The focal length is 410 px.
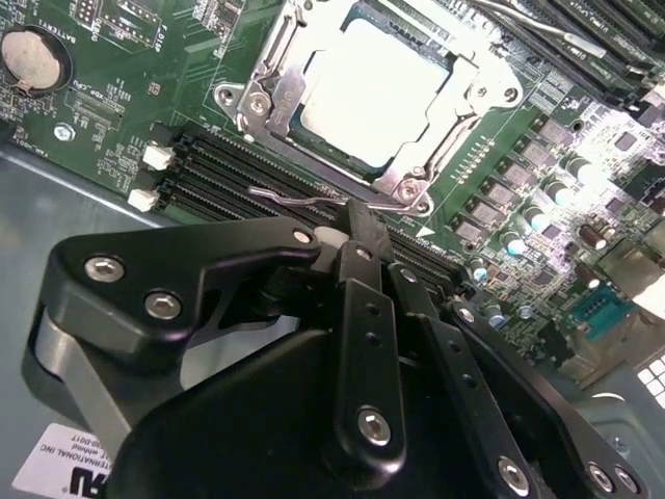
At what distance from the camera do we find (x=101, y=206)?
179mm

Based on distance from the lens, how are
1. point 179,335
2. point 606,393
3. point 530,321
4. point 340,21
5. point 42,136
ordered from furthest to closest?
point 530,321 → point 606,393 → point 42,136 → point 340,21 → point 179,335

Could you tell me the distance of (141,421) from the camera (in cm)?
5.7

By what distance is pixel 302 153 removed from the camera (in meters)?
0.173

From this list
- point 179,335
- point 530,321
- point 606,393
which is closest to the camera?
point 179,335

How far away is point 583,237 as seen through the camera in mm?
190

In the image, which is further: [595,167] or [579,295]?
[579,295]

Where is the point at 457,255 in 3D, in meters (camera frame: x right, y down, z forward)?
(0.062, 0.004, 0.200)

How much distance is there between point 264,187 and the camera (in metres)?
0.181

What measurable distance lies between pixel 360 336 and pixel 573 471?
0.049 m

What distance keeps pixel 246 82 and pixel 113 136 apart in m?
0.062

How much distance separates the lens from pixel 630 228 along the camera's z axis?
0.191 meters

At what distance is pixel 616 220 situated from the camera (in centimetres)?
18.9

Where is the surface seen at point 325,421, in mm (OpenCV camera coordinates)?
(-1, 27, 64)

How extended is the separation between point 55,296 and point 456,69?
144 millimetres

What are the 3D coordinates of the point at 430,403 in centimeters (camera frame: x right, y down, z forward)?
(2.0, 3.1, 8.2)

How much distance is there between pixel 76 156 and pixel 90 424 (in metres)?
0.146

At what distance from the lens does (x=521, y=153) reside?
6.53 inches

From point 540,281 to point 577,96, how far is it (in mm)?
90

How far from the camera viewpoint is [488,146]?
171mm

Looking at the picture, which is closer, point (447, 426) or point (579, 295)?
point (447, 426)

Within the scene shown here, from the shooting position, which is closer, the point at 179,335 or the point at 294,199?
the point at 179,335

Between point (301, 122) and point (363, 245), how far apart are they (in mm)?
63
